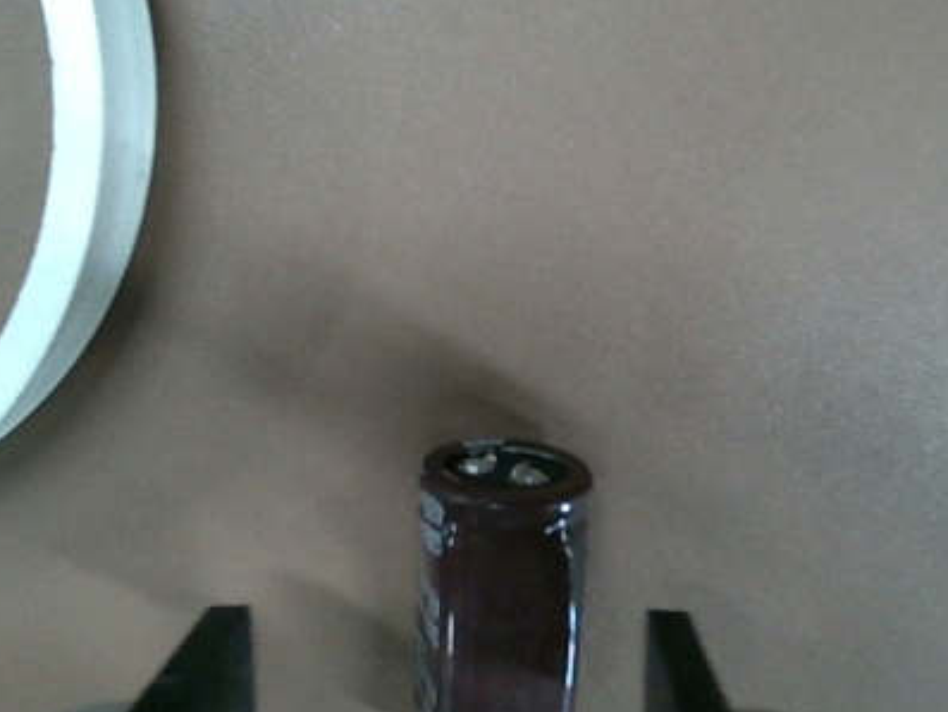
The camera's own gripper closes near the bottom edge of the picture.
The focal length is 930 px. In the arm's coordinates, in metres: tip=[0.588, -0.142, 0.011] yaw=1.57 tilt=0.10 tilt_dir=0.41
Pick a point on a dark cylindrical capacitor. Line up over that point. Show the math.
Dark cylindrical capacitor: pixel (500, 636)
Going straight down, the gripper lands at: (446, 680)
Error right in the picture ≈ 0.009 m
Error up in the picture ≈ 0.016 m
Picture right, in the arm's axes = (cos(yaw), sin(yaw)) = (cos(1.57), sin(1.57)) = (0.001, 1.000)
Picture up, in the arm's axes = (-sin(yaw), cos(yaw)) = (-1.000, 0.001)
Move = error right × picture right + error up × picture up = 0.009 × (0.001, 1.000) + 0.016 × (-1.000, 0.001) = (-0.016, 0.009) m
Target = tip + move = (0.588, -0.142) + (-0.016, 0.009) = (0.572, -0.133) m
Distance to move = √((-0.016)² + 0.009²) = 0.018 m
Already lined up (within 0.02 m)? 0.018 < 0.02, so yes
